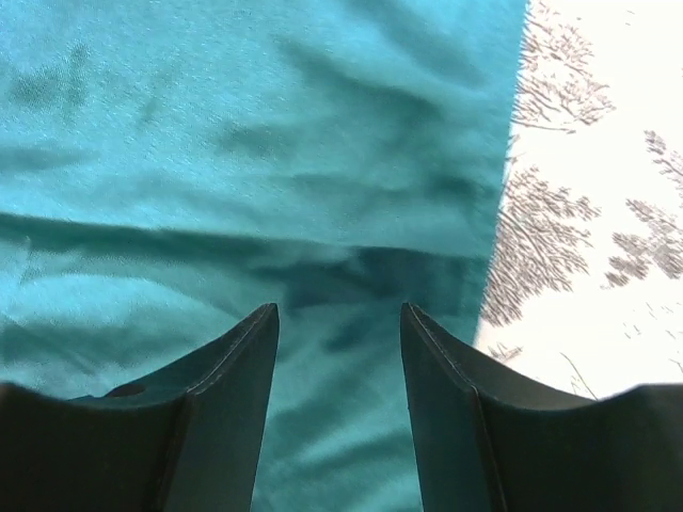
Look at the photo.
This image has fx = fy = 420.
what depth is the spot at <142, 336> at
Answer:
About 170 millimeters
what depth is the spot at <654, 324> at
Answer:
About 149 millimeters
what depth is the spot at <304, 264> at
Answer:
About 152 millimeters
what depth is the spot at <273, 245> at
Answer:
About 150 millimeters
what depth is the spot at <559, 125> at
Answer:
About 127 millimeters
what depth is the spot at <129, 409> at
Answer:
About 51 millimeters
